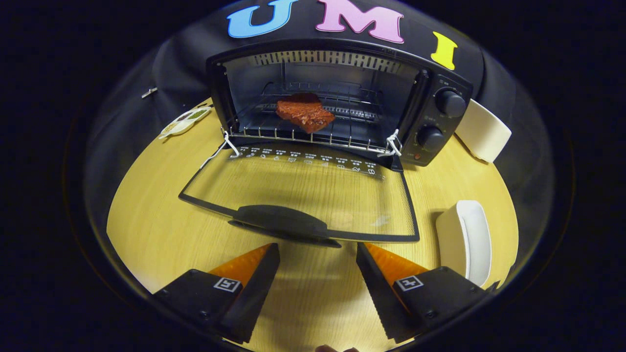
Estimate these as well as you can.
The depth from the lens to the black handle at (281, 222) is 156 millimeters.
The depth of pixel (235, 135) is 207 millimeters.
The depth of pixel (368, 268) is 103 millimeters.
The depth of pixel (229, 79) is 150 millimeters.
